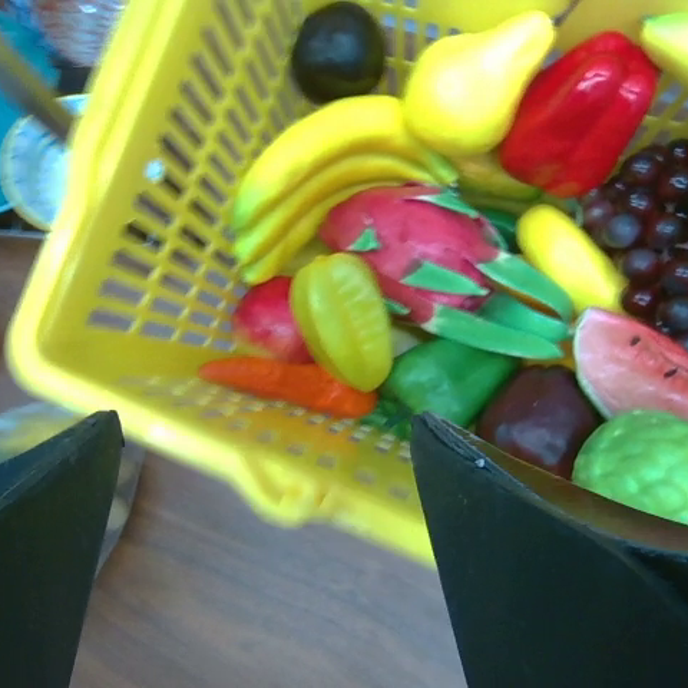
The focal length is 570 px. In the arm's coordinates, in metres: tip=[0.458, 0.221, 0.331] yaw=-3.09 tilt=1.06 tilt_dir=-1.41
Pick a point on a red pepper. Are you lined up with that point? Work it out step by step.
Red pepper: pixel (582, 108)
Spot straight below the gripper: (327, 437)
Error right in the image ≈ 0.145 m
Error up in the image ≈ 0.179 m
Image right, in the arm's axes = (cos(yaw), sin(yaw)) = (cos(-3.09), sin(-3.09)) = (-0.999, -0.052)
Image up, in the arm's axes = (-sin(yaw), cos(yaw)) = (0.052, -0.999)
Move = error right × image right + error up × image up = 0.145 × (-0.999, -0.052) + 0.179 × (0.052, -0.999) = (-0.136, -0.186) m
Goal = tip + move = (0.458, 0.221) + (-0.136, -0.186) = (0.322, 0.035) m
Distance to move = √((-0.136)² + (-0.186)²) = 0.230 m
Lined up (within 0.02 m)? 0.230 ≥ 0.02, so no
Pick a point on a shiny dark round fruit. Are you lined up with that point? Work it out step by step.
Shiny dark round fruit: pixel (678, 314)
Spot straight below the gripper: (327, 437)
Error right in the image ≈ 0.193 m
Error up in the image ≈ 0.065 m
Image right, in the arm's axes = (cos(yaw), sin(yaw)) = (cos(-3.09), sin(-3.09)) = (-0.999, -0.052)
Image up, in the arm's axes = (-sin(yaw), cos(yaw)) = (0.052, -0.999)
Move = error right × image right + error up × image up = 0.193 × (-0.999, -0.052) + 0.065 × (0.052, -0.999) = (-0.189, -0.075) m
Goal = tip + move = (0.458, 0.221) + (-0.189, -0.075) = (0.269, 0.146) m
Distance to move = √((-0.189)² + (-0.075)²) = 0.203 m
Lined up (within 0.02 m)? 0.203 ≥ 0.02, so no
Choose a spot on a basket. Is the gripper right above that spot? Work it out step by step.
Basket: pixel (214, 49)
Spot straight below the gripper: (327, 437)
Error right in the image ≈ -0.052 m
Error up in the image ≈ 0.207 m
Image right, in the arm's axes = (cos(yaw), sin(yaw)) = (cos(-3.09), sin(-3.09)) = (-0.999, -0.052)
Image up, in the arm's axes = (-sin(yaw), cos(yaw)) = (0.052, -0.999)
Move = error right × image right + error up × image up = -0.052 × (-0.999, -0.052) + 0.207 × (0.052, -0.999) = (0.063, -0.204) m
Goal = tip + move = (0.458, 0.221) + (0.063, -0.204) = (0.521, 0.017) m
Distance to move = √(0.063² + (-0.204)²) = 0.214 m
Lined up (within 0.02 m)? 0.214 ≥ 0.02, so no
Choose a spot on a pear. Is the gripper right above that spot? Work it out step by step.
Pear: pixel (467, 82)
Spot straight below the gripper: (327, 437)
Error right in the image ≈ 0.086 m
Error up in the image ≈ 0.203 m
Image right, in the arm's axes = (cos(yaw), sin(yaw)) = (cos(-3.09), sin(-3.09)) = (-0.999, -0.052)
Image up, in the arm's axes = (-sin(yaw), cos(yaw)) = (0.052, -0.999)
Move = error right × image right + error up × image up = 0.086 × (-0.999, -0.052) + 0.203 × (0.052, -0.999) = (-0.075, -0.207) m
Goal = tip + move = (0.458, 0.221) + (-0.075, -0.207) = (0.383, 0.014) m
Distance to move = √((-0.075)² + (-0.207)²) = 0.220 m
Lined up (within 0.02 m)? 0.220 ≥ 0.02, so no
